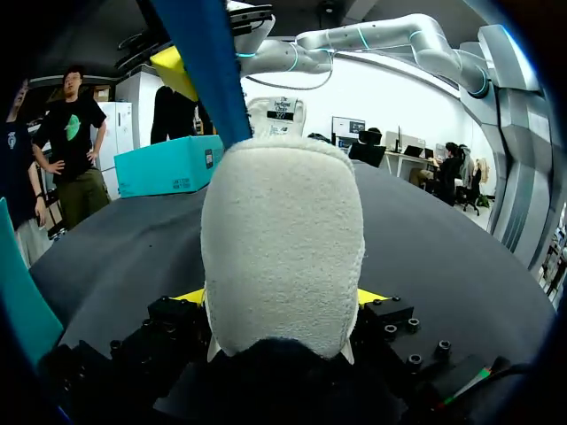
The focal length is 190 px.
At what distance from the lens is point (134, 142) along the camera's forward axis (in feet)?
7.627

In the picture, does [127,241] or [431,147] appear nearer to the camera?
[127,241]

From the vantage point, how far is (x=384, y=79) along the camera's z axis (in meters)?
2.367

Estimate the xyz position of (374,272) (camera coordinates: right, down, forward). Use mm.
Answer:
(93, 56, 167)

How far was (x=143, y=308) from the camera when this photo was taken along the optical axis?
117 mm

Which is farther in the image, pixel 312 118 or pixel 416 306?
pixel 312 118

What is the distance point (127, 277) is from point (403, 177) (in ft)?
12.040

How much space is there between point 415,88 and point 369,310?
4315 millimetres

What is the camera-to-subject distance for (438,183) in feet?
7.063

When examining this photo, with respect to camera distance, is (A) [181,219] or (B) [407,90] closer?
(A) [181,219]

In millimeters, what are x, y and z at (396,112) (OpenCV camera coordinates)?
(2120, -1946, 2588)

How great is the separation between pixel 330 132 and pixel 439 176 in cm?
200.0

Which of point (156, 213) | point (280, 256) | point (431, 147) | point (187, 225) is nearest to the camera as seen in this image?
point (280, 256)

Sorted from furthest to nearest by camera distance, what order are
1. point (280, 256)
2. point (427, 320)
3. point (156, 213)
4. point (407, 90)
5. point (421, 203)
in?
point (407, 90)
point (421, 203)
point (156, 213)
point (427, 320)
point (280, 256)

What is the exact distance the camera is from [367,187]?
0.454 m

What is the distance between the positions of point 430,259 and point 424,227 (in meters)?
0.098

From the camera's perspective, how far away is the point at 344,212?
5.5cm

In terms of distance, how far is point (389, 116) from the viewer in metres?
2.645

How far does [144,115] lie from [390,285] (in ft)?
12.757

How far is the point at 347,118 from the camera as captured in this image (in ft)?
8.939

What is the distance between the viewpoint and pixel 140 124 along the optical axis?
227.1cm

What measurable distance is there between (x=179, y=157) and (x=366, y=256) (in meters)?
0.436

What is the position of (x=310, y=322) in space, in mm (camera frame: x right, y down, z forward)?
(9, 34, 52)
